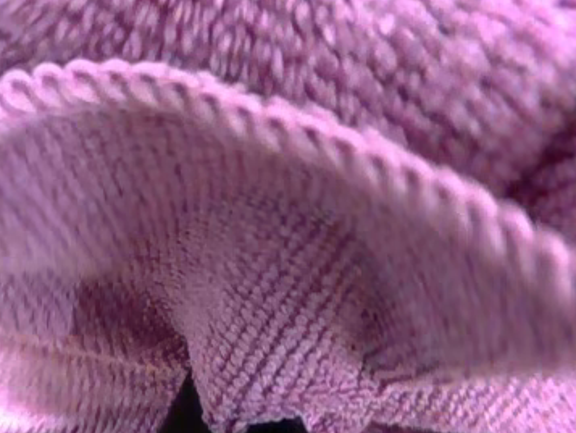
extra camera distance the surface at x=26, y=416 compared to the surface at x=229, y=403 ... 3 centimetres
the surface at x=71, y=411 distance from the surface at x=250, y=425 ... 4 centimetres
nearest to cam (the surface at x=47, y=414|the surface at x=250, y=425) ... The surface at x=250, y=425
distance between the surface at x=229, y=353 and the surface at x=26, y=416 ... 5 centimetres
